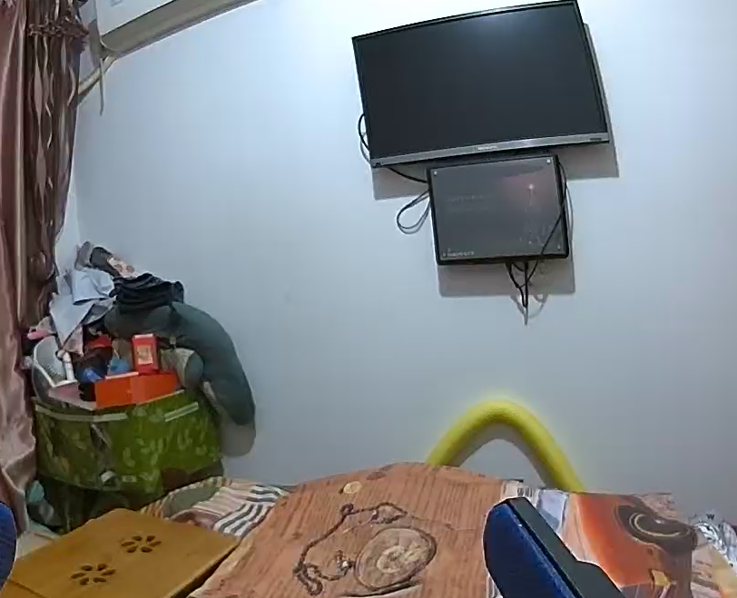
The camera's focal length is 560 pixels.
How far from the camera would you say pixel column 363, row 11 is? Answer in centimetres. About 171 centimetres.
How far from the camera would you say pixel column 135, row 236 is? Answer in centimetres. About 208 centimetres.
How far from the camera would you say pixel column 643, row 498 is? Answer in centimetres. About 88 centimetres.
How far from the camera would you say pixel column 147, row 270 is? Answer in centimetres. About 207 centimetres.
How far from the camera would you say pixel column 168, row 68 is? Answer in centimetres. About 199 centimetres.
